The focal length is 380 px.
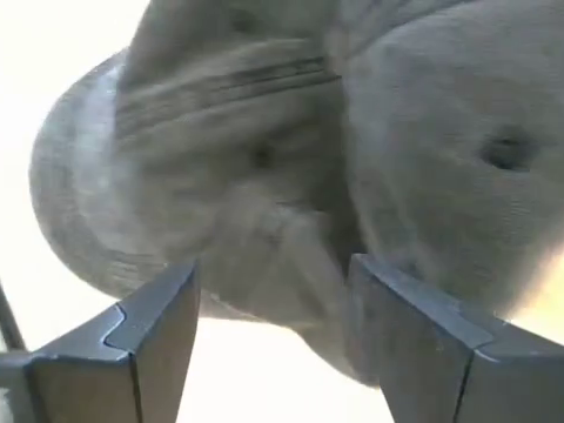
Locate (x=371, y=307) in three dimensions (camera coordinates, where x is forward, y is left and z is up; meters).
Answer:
(0.093, -0.021, -0.023)

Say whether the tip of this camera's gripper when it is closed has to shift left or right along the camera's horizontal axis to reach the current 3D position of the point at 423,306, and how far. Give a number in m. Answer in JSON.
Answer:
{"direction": "right", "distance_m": 0.027}

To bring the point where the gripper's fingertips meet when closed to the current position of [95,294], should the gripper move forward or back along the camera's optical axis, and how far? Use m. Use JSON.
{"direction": "forward", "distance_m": 0.108}

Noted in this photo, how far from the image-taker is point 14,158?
26.0cm

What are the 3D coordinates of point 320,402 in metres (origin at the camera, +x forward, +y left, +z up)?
(0.164, -0.016, -0.081)

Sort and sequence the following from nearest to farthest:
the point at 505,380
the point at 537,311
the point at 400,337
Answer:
the point at 505,380 < the point at 400,337 < the point at 537,311

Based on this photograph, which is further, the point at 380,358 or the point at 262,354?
the point at 262,354

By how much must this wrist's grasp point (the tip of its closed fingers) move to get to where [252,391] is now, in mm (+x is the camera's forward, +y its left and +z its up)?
(66, 14, -65)

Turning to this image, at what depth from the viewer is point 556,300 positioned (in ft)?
0.438

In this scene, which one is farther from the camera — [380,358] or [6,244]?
[6,244]

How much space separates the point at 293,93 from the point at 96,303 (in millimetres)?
177

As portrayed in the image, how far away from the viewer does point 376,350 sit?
0.092m

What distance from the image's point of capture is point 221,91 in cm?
11.8

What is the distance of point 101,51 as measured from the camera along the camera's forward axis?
0.230m

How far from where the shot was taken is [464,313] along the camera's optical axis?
0.241ft

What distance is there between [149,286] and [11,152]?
258 millimetres

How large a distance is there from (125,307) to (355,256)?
0.060m

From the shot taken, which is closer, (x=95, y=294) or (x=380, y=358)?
(x=380, y=358)

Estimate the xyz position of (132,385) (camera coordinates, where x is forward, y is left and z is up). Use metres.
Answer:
(0.055, 0.023, -0.026)

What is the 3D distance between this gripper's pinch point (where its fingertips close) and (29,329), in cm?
22.2

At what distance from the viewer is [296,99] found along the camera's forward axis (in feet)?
0.386

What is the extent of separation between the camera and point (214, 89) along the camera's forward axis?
119 mm

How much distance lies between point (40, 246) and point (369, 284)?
0.772 feet

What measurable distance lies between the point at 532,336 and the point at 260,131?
0.279 ft

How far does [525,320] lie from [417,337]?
85mm

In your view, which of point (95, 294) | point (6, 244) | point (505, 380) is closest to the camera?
point (505, 380)

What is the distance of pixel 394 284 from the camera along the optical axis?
0.086 m
